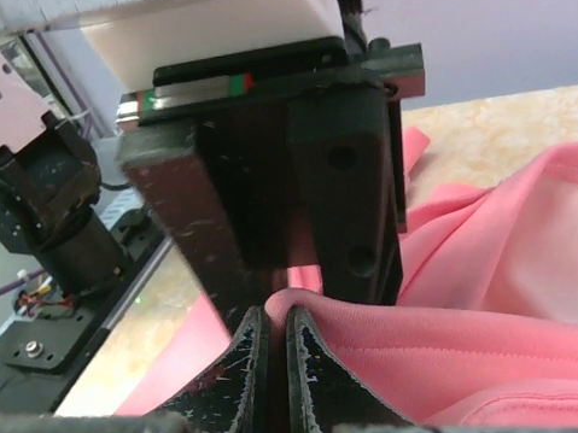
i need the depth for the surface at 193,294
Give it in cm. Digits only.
41.8
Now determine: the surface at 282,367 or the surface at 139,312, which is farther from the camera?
surface at 139,312
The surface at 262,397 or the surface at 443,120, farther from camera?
surface at 443,120
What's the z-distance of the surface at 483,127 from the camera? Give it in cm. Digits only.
46.4
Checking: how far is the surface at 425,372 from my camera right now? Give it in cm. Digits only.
16.3
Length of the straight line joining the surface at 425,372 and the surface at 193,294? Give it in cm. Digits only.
28.2
